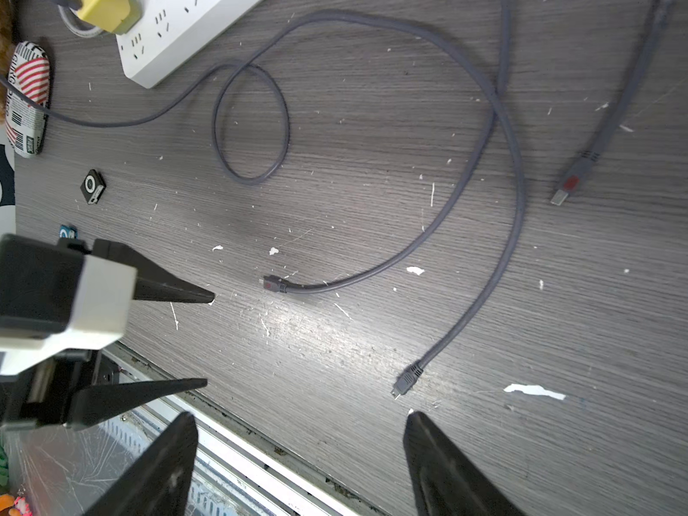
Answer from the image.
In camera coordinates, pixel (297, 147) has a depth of 0.271 metres.
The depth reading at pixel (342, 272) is 0.267 metres.
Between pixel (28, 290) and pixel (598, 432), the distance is 0.323 metres.
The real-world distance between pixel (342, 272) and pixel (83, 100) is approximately 0.449 metres.
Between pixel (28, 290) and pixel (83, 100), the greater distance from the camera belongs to pixel (83, 100).
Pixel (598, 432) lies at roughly 0.216 metres from the camera.
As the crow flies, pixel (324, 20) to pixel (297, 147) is 0.101 metres.
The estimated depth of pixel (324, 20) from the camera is 0.252 metres.
